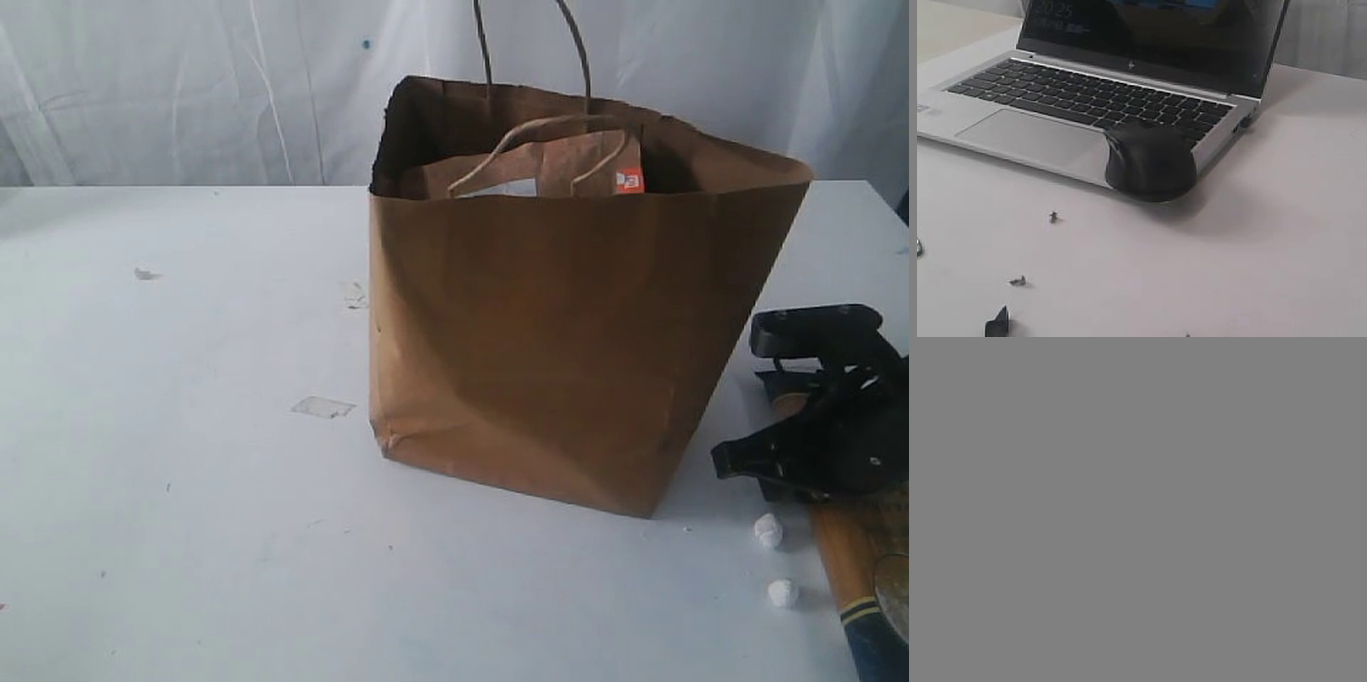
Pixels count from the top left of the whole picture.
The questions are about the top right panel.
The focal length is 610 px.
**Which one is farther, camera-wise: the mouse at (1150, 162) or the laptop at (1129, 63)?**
laptop

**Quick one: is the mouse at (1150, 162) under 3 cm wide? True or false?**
false

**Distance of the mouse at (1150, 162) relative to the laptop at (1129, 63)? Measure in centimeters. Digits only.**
24.3

